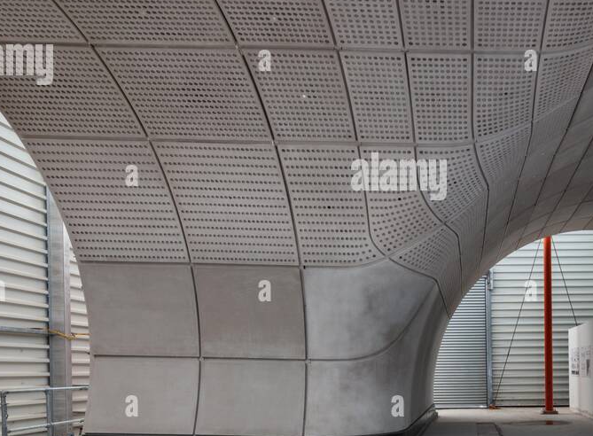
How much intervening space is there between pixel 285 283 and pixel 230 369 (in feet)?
4.74

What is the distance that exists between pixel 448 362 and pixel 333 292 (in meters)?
16.1

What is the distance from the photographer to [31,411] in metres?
16.9

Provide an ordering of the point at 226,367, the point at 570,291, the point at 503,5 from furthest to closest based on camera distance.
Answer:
the point at 570,291
the point at 226,367
the point at 503,5

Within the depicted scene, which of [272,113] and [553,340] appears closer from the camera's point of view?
[272,113]

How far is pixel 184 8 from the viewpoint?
8.24 metres

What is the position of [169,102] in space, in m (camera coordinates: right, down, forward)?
(-1.46, -1.36, 9.42)

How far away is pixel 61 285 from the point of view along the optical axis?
17657 mm

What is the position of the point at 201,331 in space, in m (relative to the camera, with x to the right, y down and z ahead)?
(-1.28, 1.57, 11.01)

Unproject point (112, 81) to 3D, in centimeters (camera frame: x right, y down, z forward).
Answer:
(-209, -156, 930)

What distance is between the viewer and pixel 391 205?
10.1 metres

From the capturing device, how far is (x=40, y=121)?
990 cm

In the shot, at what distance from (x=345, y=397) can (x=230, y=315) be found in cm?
193

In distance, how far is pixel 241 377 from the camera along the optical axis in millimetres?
10902

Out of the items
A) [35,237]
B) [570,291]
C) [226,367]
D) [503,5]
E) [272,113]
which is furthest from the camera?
[570,291]

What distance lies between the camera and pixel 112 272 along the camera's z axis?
11.0 m

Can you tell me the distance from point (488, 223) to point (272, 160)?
4.88 metres

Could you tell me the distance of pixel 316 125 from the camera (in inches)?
367

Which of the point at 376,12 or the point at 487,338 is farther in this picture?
the point at 487,338

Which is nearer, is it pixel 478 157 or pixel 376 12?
pixel 376 12

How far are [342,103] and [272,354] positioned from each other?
3.82 meters

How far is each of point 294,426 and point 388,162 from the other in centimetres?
387

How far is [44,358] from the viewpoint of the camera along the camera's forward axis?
1739 cm
